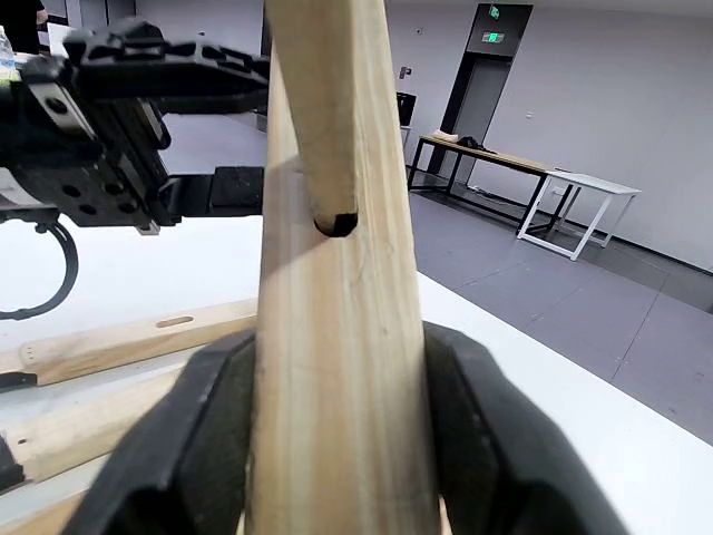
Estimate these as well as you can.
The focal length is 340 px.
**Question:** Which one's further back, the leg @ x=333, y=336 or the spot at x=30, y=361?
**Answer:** spot at x=30, y=361

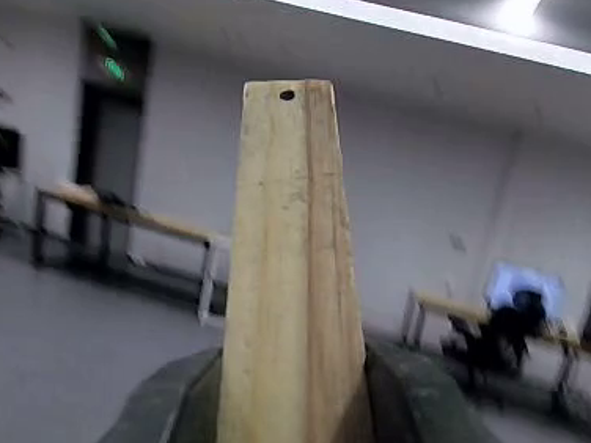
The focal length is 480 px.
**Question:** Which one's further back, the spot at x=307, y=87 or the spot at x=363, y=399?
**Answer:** spot at x=307, y=87

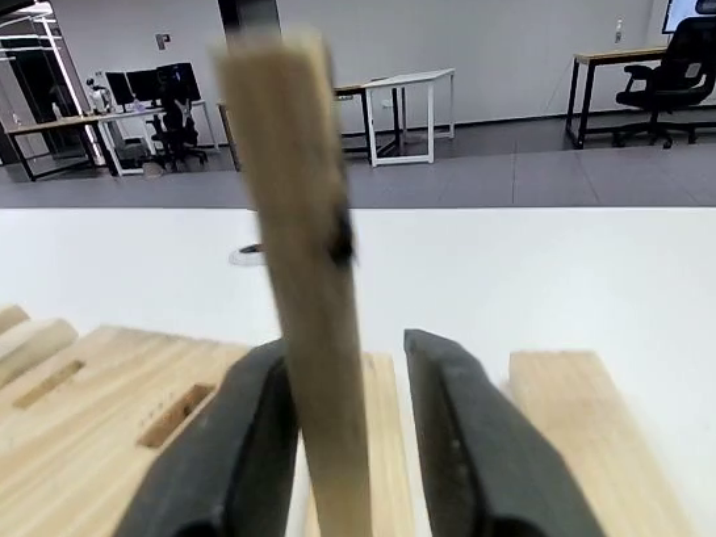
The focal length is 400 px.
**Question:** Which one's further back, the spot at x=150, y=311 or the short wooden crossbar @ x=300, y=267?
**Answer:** spot at x=150, y=311

